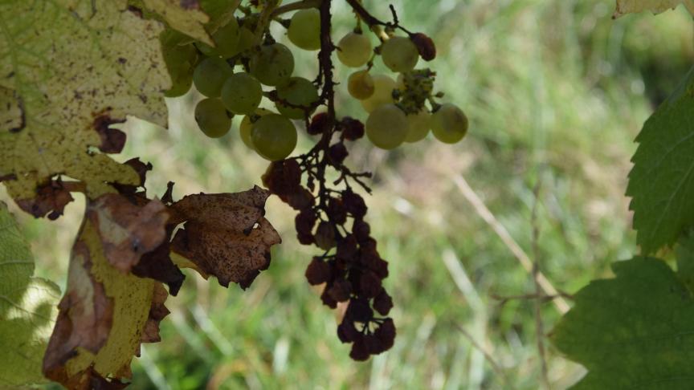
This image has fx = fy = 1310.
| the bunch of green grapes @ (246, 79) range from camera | 0.402 metres |
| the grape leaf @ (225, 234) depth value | 0.384 metres |
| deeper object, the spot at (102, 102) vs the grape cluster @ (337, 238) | the grape cluster @ (337, 238) |
